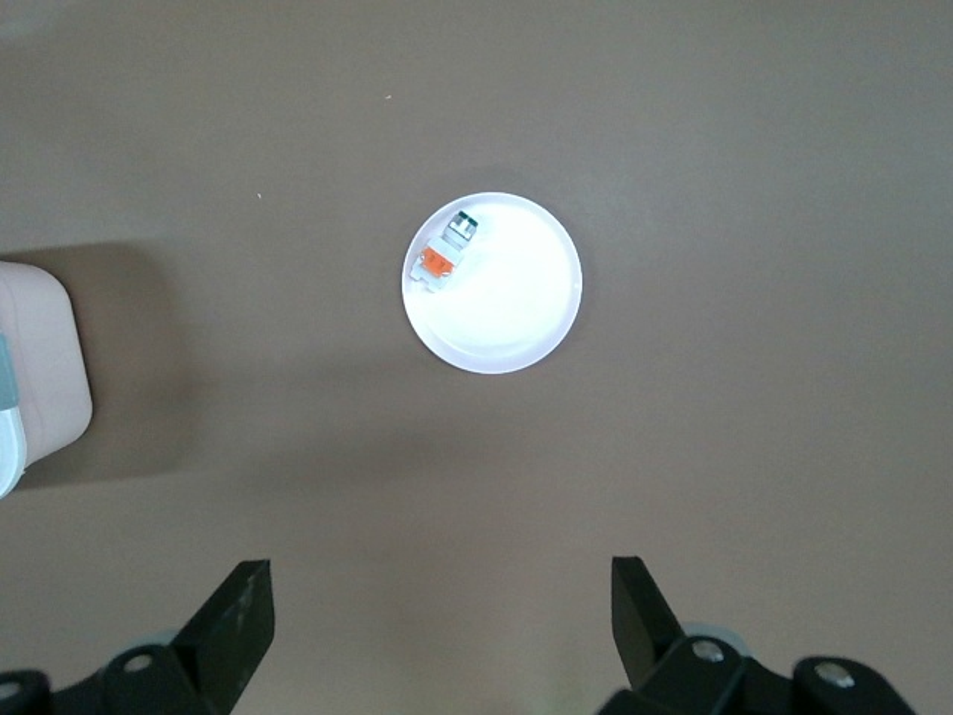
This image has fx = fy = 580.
(1) Ignore everything else; how wide is the white plate? Roughly is fine. Spell it out.
Solution: eighteen centimetres
(2) Checking: how far is the white plate from my camera right now? Roughly is fine. Spell it out.
Solution: sixty-one centimetres
